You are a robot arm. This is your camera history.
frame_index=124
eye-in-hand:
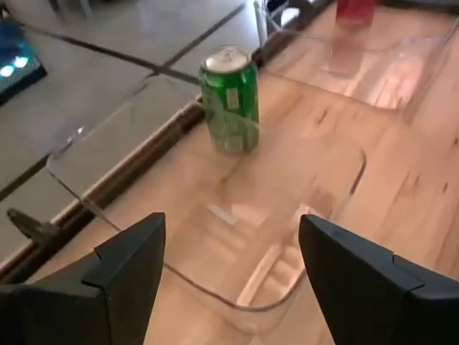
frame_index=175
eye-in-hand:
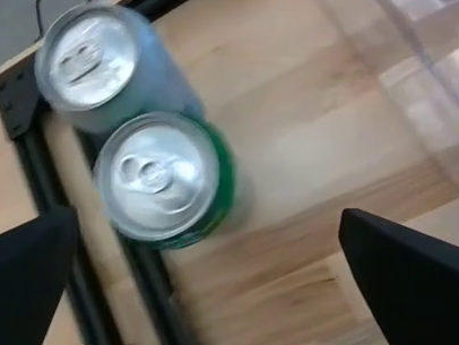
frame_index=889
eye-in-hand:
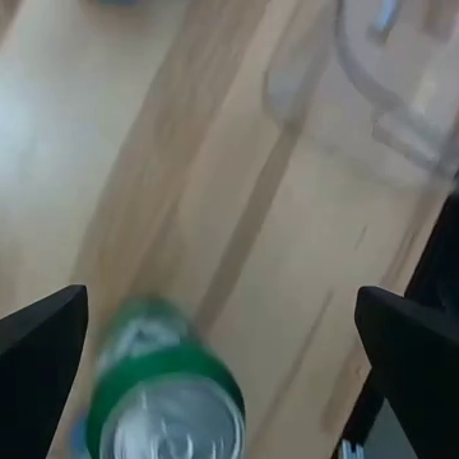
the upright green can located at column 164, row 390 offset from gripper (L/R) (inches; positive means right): -0.7
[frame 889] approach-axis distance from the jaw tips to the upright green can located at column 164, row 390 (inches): 1.1
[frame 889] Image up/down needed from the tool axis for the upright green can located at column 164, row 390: down
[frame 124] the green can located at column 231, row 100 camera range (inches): 13.4
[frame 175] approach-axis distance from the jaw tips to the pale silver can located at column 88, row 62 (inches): 3.4
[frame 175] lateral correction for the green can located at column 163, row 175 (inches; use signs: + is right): -0.6
